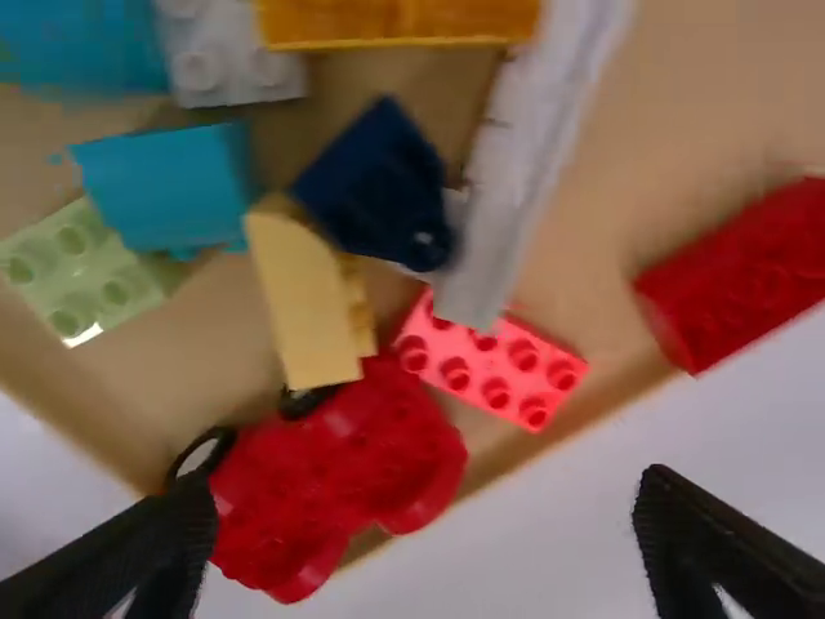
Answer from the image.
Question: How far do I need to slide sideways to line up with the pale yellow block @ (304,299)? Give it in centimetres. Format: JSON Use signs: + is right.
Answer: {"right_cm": -3.1}

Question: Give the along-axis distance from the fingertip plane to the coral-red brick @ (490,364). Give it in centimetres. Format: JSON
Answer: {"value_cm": 7.3}

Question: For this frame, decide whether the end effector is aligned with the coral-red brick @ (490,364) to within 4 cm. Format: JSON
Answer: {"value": true}

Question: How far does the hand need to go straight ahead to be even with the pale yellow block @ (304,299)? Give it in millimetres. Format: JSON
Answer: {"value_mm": 48}

